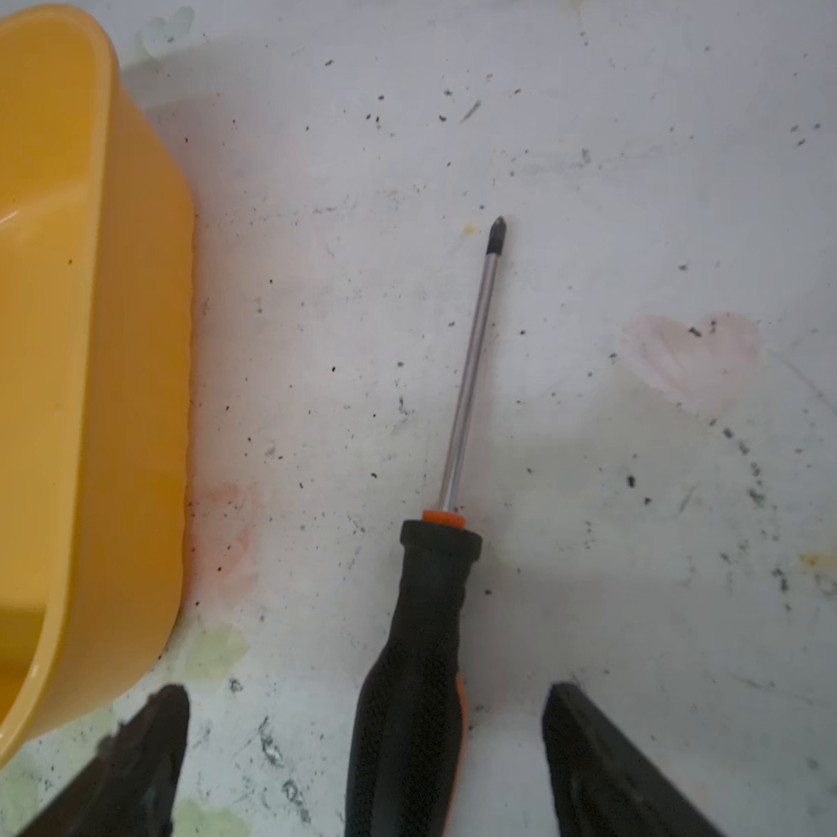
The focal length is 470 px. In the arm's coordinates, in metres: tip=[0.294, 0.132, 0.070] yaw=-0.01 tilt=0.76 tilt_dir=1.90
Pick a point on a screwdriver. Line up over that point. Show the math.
Screwdriver: pixel (424, 651)
Spot straight below the gripper: (402, 666)
Offset right in the picture ≈ 0.006 m
Offset up in the picture ≈ 0.003 m
Picture right, in the arm's axes = (cos(yaw), sin(yaw)) = (cos(-0.01), sin(-0.01)) = (1.000, -0.010)
Picture up, in the arm's axes = (-sin(yaw), cos(yaw)) = (0.010, 1.000)
Move = offset right × picture right + offset up × picture up = 0.006 × (1.000, -0.010) + 0.003 × (0.010, 1.000) = (0.006, 0.003) m
New position = tip + move = (0.294, 0.132) + (0.006, 0.003) = (0.300, 0.135) m
Distance to move = √(0.006² + 0.003²) = 0.007 m
Lined up before the move (within 0.02 m)? 0.007 < 0.02, so yes
